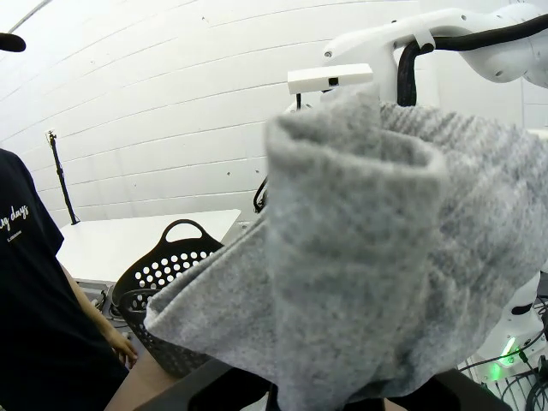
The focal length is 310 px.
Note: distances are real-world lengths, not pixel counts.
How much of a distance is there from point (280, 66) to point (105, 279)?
4.483 ft

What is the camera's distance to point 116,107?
1.817 m

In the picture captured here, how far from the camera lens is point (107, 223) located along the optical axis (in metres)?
1.432

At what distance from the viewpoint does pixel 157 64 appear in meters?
1.692

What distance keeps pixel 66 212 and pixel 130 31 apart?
5.048ft

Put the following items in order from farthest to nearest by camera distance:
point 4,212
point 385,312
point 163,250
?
point 163,250 > point 4,212 > point 385,312

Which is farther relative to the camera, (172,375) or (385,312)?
(172,375)

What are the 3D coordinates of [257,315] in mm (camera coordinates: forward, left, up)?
(72, 4, -26)

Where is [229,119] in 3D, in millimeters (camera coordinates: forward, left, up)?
(1712, 249, 518)

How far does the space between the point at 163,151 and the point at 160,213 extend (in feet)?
1.378

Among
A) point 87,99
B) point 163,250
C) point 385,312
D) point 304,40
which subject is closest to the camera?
point 385,312

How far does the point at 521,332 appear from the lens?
1.645ft

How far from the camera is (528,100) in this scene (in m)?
1.284

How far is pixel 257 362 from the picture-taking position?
0.248 ft

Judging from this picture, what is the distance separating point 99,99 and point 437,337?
7.533 feet

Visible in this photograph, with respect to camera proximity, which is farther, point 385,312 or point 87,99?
point 87,99

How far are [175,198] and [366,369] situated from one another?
6.412 feet

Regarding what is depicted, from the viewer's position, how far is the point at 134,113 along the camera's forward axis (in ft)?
5.922

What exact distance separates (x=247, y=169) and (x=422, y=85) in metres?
1.096

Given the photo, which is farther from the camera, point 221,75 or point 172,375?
point 221,75

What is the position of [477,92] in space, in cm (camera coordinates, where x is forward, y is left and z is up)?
(136.0, -112.3, 64.4)

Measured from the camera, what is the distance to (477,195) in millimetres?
58

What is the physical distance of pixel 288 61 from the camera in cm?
157.5
